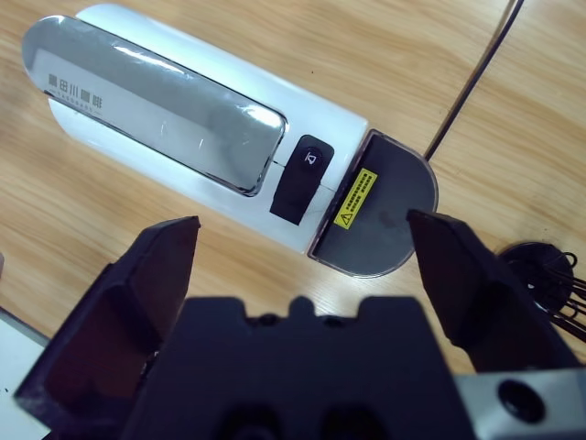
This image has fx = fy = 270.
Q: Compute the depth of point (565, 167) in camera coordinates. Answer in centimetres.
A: around 33.0 cm
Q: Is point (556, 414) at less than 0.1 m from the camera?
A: yep
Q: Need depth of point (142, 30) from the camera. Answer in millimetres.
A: around 161 mm
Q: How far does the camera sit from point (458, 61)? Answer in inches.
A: around 12.9 in
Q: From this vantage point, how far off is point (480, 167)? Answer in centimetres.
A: around 34.2 cm
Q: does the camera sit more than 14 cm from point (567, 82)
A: yep
